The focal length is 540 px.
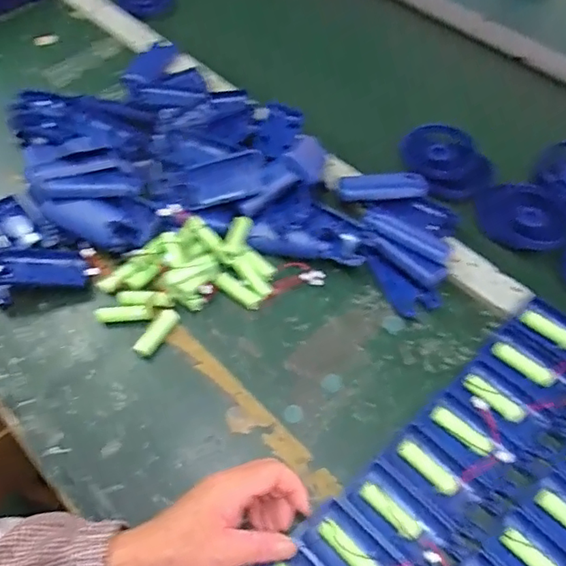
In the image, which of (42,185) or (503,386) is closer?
(503,386)

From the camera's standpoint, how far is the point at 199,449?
1.509 ft

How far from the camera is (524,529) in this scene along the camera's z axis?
40.4cm

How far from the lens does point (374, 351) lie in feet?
1.644

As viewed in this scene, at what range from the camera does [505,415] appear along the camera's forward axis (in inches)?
17.81

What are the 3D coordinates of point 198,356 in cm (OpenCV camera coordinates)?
(-8.0, 7.0, 50.4)

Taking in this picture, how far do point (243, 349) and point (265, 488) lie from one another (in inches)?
5.95

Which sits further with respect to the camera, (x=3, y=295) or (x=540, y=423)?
(x=3, y=295)

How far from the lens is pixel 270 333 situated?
0.511 m

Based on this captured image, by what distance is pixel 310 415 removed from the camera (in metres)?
0.469

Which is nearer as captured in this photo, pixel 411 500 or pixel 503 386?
pixel 411 500

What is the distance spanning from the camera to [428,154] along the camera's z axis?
0.632 metres

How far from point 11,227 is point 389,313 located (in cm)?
40.8

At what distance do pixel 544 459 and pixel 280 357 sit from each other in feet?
0.778

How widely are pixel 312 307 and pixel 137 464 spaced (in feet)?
0.703

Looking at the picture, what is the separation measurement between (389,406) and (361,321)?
88 mm

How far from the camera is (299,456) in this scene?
1.468 ft

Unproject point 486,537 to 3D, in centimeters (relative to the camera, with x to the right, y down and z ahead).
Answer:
(15.6, 19.5, 40.3)

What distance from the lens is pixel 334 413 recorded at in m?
0.470

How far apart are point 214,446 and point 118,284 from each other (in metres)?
0.191

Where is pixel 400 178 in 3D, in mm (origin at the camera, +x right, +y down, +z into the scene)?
(127, -113, 582)

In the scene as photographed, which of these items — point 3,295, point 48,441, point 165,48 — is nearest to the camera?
point 48,441

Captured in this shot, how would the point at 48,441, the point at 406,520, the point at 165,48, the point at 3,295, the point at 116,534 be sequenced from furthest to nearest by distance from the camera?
the point at 165,48 → the point at 3,295 → the point at 48,441 → the point at 406,520 → the point at 116,534
